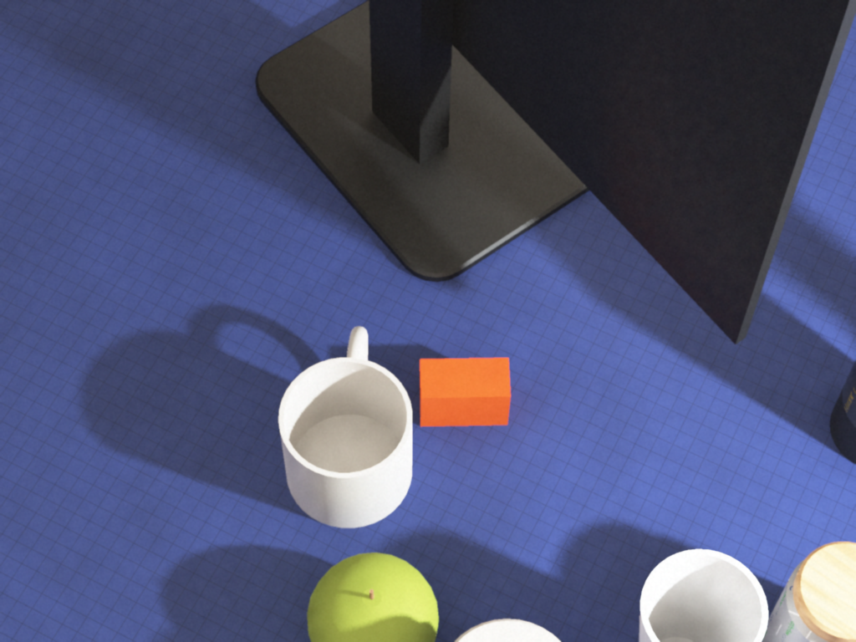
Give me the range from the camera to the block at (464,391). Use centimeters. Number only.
114.4
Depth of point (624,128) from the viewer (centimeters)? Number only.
103.6
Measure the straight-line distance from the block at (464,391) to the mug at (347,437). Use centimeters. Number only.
8.3
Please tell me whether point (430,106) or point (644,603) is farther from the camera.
point (430,106)
